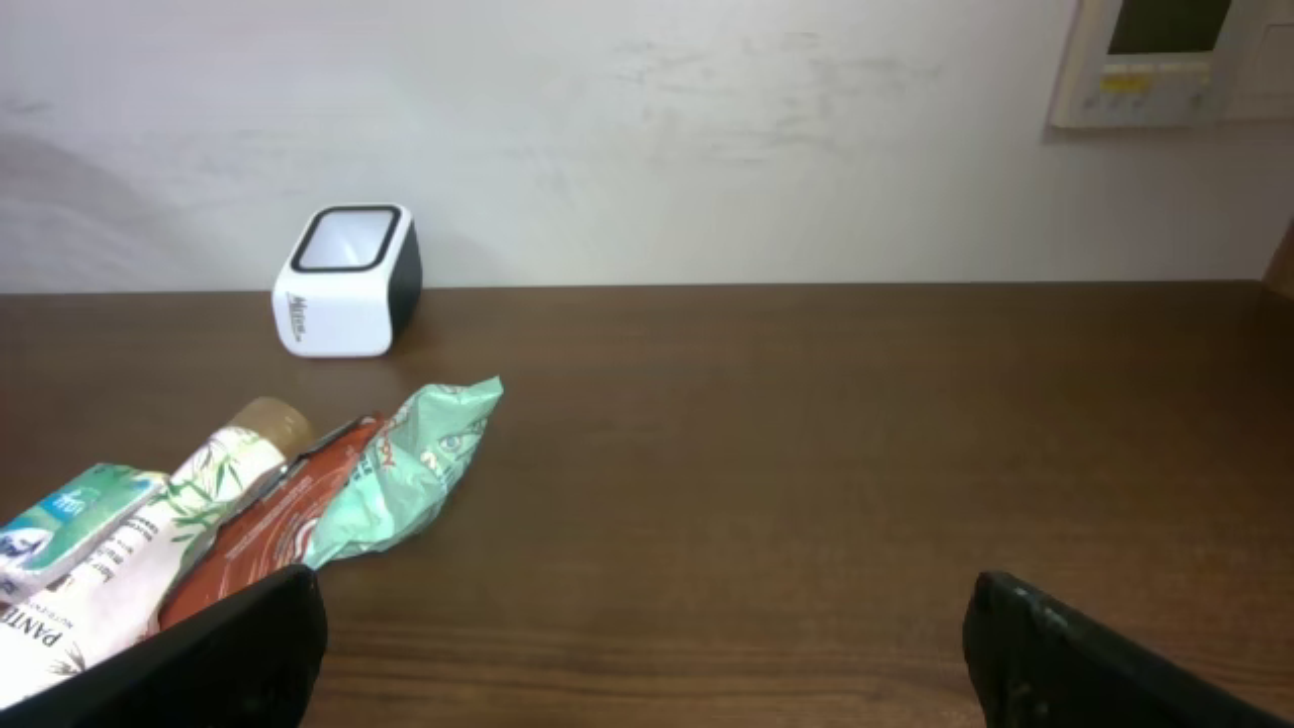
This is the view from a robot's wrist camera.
If the teal packet located at [415, 458] were picked up and set down right beside the white barcode scanner, would it have moved mostly toward the camera or away from the camera?
Options: away from the camera | toward the camera
Answer: away from the camera
The white barcode scanner would end up on which side, right or left, if the picture were turned through 180°?
Options: left | right
Answer: right
Is the strip of image to the left of the white barcode scanner wider than the strip to its right?
Options: no | yes
Answer: no
If this were one lens of a stereo pair, which would show the smaller disparity between left and right images: the teal packet located at [415, 458] or the white barcode scanner?
Options: the teal packet | the white barcode scanner
Answer: the white barcode scanner
With y measured downward from the top of the image, whose center has the lower y number, the teal packet located at [415, 458] or the white barcode scanner?
Options: the white barcode scanner | the teal packet
Answer: the white barcode scanner
